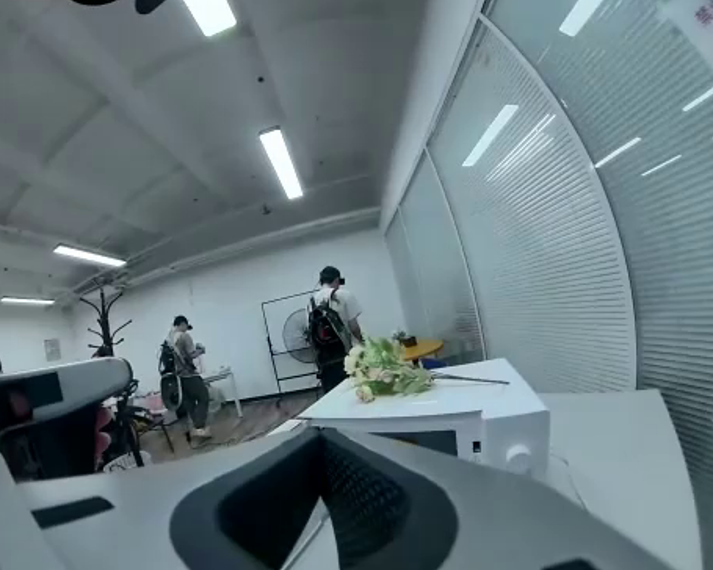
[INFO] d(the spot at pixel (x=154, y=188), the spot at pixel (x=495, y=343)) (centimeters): 489
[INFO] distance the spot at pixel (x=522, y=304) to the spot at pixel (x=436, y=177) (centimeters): 120
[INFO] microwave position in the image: (x=475, y=423)
